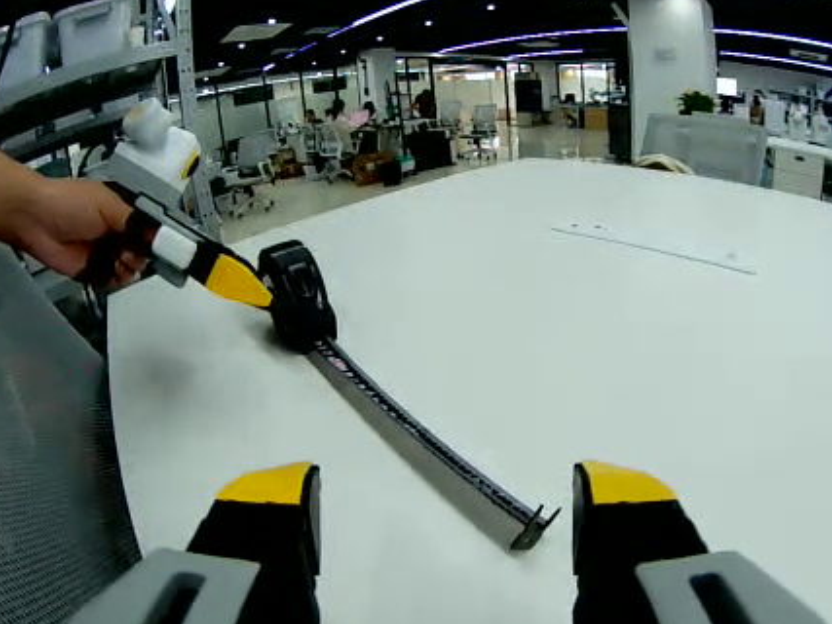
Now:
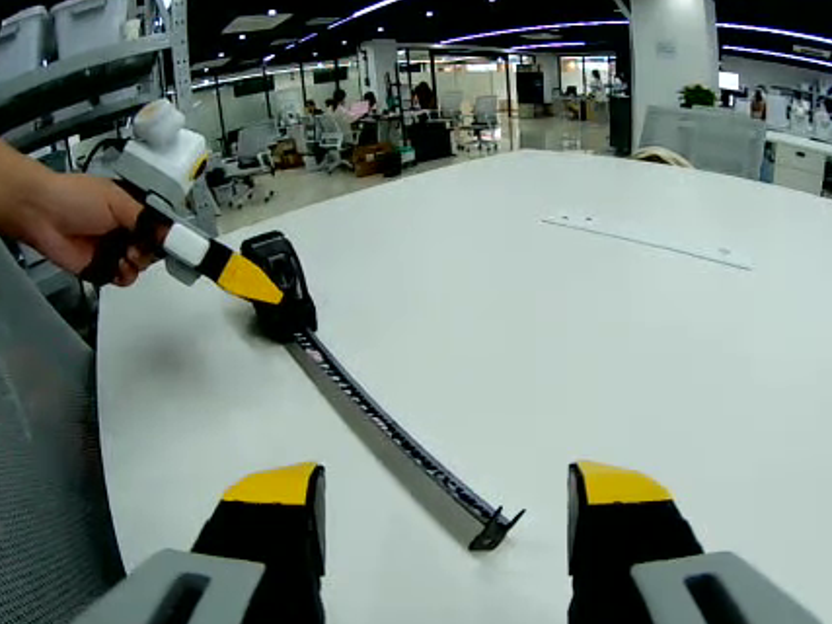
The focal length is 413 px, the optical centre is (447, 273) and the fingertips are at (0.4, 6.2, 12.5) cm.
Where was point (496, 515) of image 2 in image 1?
[535, 515]
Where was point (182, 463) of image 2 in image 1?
[201, 468]
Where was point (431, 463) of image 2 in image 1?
[465, 467]
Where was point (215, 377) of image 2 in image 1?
[233, 385]
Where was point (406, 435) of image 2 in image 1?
[437, 441]
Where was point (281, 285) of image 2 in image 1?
[299, 293]
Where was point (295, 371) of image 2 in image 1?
[317, 379]
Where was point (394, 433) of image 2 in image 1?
[426, 439]
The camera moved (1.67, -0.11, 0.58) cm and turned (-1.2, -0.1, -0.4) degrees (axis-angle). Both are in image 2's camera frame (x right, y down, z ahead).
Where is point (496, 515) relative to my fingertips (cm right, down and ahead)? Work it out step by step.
In image 1: (535, 515)
Lens distortion: too large to triangulate
Depth by eye ≈ 14.8 cm
Right of the camera ≈ 2.0 cm
Down from the camera ≈ 9.9 cm
From the fingertips = (right, down, depth) - fingertips = (2.0, 9.9, 14.8) - (0.4, 6.2, 12.5) = (1.6, 3.7, 2.3) cm
Would the fingertips close on that exact spot? no
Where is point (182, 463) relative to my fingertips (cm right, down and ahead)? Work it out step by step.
In image 1: (201, 468)
Lens distortion: too large to triangulate
Depth by eye ≈ 20.5 cm
Right of the camera ≈ -17.2 cm
Down from the camera ≈ 12.2 cm
From the fingertips = (right, down, depth) - fingertips = (-17.2, 12.2, 20.5) - (0.4, 6.2, 12.5) = (-17.6, 6.0, 8.0) cm
Would the fingertips close on that exact spot? no
